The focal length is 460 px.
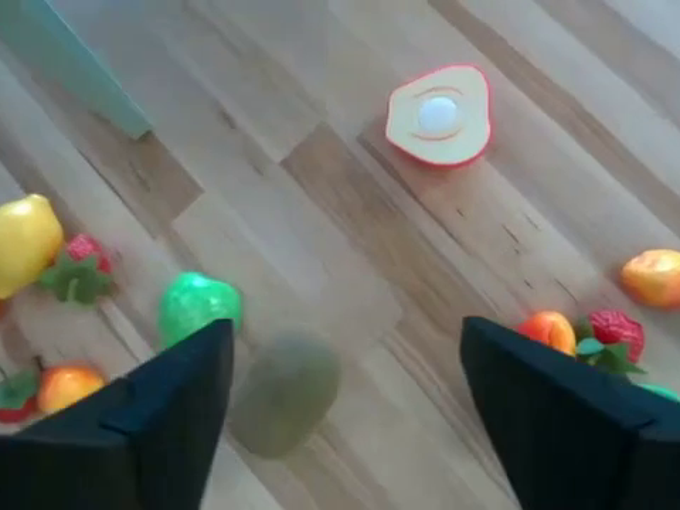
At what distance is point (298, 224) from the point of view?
273 mm

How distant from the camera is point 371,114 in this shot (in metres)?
0.277

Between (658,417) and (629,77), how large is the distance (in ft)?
0.897

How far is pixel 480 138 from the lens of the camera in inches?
9.37

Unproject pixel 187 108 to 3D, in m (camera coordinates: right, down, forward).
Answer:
(-0.096, -0.092, 0.283)

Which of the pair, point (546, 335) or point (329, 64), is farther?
point (329, 64)

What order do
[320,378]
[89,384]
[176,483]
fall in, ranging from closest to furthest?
[176,483], [320,378], [89,384]

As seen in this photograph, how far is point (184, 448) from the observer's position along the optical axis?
0.241ft

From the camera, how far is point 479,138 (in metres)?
0.238

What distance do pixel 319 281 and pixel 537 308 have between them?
0.405 ft

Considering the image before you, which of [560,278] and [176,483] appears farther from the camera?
[560,278]

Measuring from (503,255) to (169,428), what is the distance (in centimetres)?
23.4

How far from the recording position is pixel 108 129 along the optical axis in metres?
0.284

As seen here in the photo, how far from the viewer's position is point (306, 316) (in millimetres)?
268

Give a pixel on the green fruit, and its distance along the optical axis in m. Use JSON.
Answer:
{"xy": [194, 308], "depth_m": 0.251}

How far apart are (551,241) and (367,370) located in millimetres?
127

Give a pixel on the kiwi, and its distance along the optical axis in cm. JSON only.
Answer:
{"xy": [285, 390], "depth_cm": 22.5}

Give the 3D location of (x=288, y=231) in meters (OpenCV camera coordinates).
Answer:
(-0.031, -0.014, 0.273)

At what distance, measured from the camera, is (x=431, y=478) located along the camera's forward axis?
10.11 inches
